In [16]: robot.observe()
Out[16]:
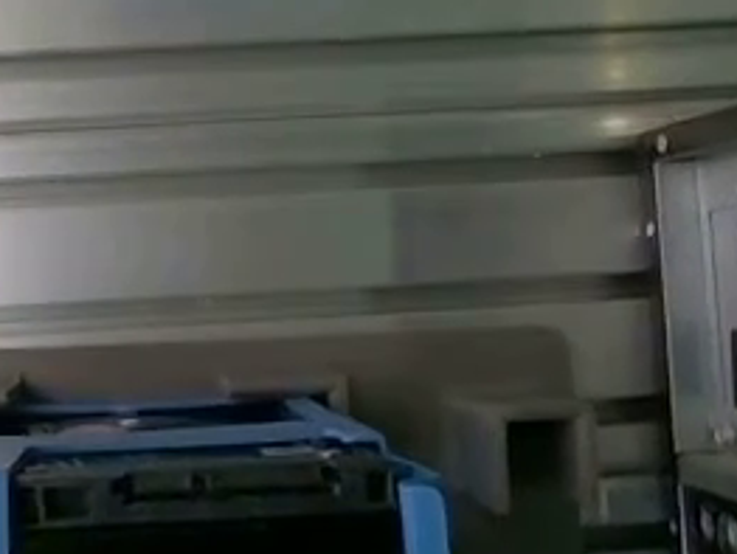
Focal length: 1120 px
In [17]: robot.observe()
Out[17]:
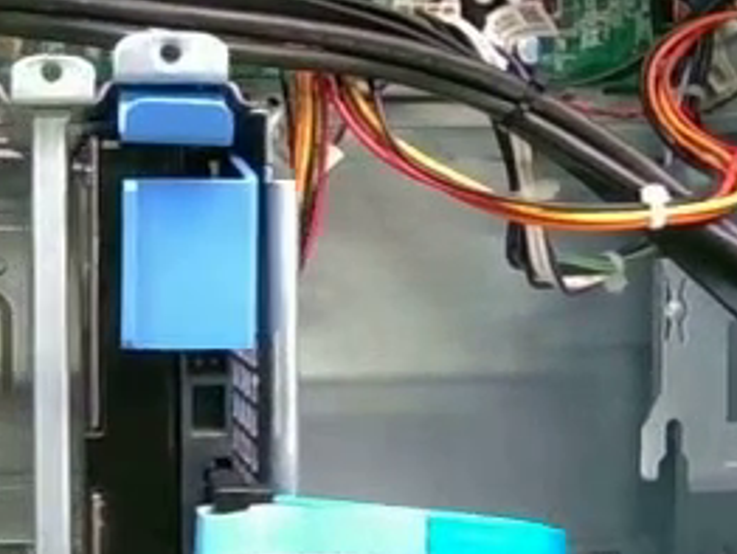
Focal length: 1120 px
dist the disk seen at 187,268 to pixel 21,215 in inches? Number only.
6.1
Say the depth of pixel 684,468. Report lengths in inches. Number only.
12.2
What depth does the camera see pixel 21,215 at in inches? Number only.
12.0
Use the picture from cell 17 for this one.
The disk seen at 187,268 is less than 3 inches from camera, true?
No.
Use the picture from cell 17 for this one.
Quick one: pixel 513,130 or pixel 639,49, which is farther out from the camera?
pixel 639,49
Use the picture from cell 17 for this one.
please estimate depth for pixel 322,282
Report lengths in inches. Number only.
13.2
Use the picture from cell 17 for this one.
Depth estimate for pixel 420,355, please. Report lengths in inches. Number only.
13.6
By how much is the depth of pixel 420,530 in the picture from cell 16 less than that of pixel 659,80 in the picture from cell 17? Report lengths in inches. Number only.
4.7
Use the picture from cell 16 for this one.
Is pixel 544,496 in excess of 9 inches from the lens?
Yes.
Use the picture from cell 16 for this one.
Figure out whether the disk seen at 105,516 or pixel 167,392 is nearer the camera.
disk seen at 105,516
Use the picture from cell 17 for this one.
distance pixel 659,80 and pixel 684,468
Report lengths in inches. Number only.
4.0
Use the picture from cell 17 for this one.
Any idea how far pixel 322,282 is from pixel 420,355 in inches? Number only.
1.5
